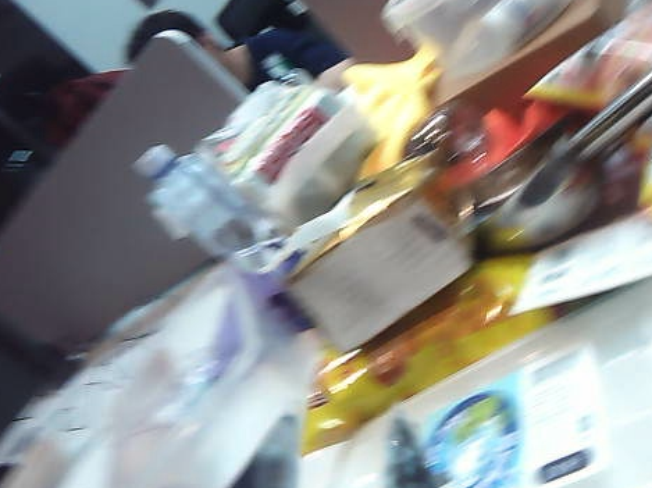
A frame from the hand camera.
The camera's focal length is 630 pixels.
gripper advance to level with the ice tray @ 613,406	4 inches
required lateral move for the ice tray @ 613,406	right
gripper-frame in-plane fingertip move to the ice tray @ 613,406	right 4 inches, down 5 inches
